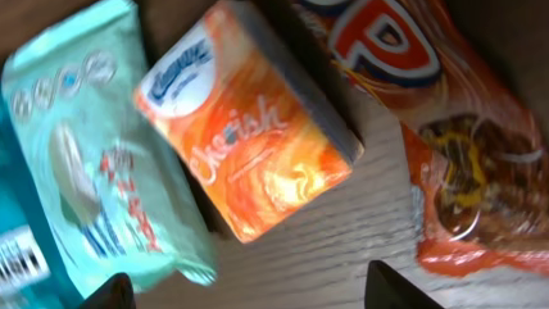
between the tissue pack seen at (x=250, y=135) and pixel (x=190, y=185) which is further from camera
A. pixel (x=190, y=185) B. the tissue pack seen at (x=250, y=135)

A.

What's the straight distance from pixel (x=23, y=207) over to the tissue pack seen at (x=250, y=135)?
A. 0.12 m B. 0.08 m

A.

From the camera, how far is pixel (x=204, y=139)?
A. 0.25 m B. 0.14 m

B.

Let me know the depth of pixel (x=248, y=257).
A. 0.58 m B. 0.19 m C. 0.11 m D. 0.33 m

B.

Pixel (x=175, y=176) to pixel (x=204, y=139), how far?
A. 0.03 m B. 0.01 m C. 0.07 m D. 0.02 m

A.

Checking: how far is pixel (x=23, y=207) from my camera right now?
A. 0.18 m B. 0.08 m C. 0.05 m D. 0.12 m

A.

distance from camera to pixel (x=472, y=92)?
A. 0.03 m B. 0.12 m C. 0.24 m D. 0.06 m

B.

